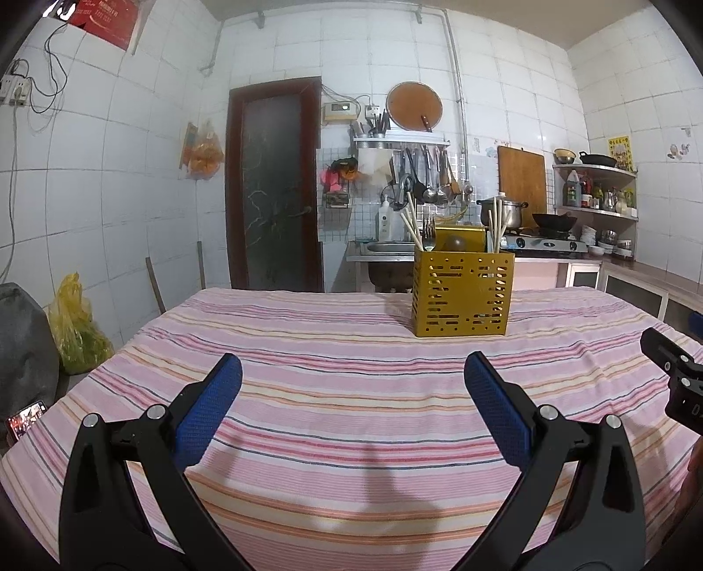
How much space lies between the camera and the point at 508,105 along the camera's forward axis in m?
1.423

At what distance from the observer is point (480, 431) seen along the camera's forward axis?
19.1 centimetres

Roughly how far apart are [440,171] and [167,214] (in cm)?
166.8

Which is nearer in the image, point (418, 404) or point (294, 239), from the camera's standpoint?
point (418, 404)

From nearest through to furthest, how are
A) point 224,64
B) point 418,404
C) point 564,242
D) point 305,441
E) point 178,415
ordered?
point 178,415 < point 305,441 < point 418,404 < point 564,242 < point 224,64

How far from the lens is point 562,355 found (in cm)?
28.1

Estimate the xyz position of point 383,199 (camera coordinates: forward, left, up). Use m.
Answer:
(1.577, -0.190, 0.481)

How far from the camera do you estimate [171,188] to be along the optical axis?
1308 millimetres

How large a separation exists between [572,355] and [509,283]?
150 mm

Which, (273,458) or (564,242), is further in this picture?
(564,242)

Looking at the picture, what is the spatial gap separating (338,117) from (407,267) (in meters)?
1.037

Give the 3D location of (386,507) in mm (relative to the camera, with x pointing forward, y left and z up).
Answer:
(131, -23, -150)

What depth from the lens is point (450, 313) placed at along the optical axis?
0.380 metres

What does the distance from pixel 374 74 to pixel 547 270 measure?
5.247 feet

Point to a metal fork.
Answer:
[429, 240]

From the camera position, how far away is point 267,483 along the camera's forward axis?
14.7cm

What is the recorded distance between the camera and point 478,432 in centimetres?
19.1

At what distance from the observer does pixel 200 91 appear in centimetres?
138.9
